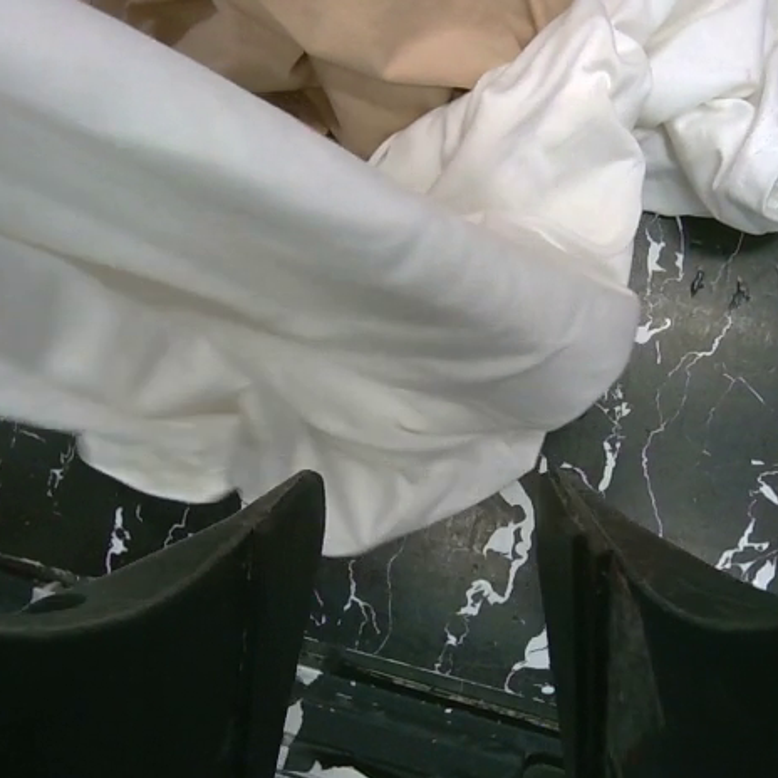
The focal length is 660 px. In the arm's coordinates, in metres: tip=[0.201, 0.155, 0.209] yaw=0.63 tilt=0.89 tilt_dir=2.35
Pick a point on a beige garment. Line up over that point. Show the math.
Beige garment: pixel (361, 66)
Where the gripper would land: (505, 438)
Gap right in the picture ≈ -0.055 m
Gap up in the picture ≈ 0.161 m
Picture right, in the arm's axes = (cos(yaw), sin(yaw)) = (cos(0.63), sin(0.63)) = (0.808, 0.589)
Picture up, in the arm's axes = (-sin(yaw), cos(yaw)) = (-0.589, 0.808)
Move = gap right × picture right + gap up × picture up = -0.055 × (0.808, 0.589) + 0.161 × (-0.589, 0.808) = (-0.139, 0.098) m
New position = tip + move = (0.201, 0.155) + (-0.139, 0.098) = (0.062, 0.253) m
Distance to move = √((-0.139)² + 0.098²) = 0.170 m
Lined up before moving (within 0.02 m)? 0.170 ≥ 0.02, so no
